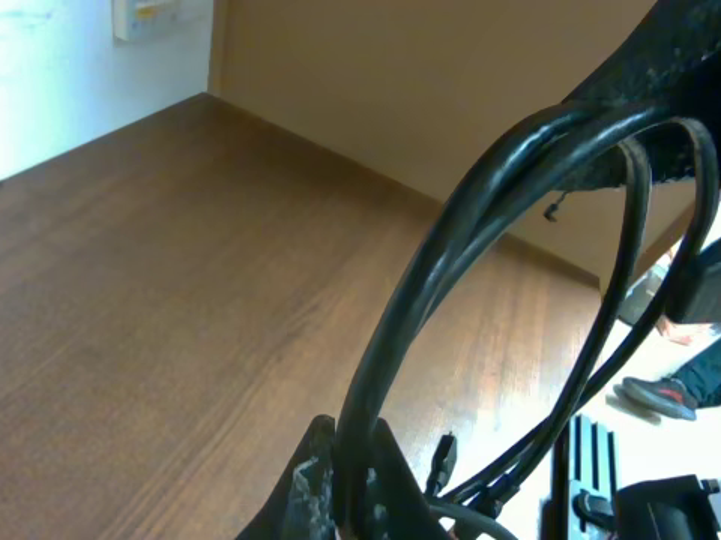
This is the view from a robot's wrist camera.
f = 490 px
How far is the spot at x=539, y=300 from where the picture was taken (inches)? roughly 29.3 in
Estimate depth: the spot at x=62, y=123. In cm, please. roughly 65.1 cm
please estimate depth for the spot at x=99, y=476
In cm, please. roughly 38.8 cm
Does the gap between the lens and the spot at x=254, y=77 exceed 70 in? nope
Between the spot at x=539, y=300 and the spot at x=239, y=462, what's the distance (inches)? roughly 20.0 in
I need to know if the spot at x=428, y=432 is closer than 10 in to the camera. nope
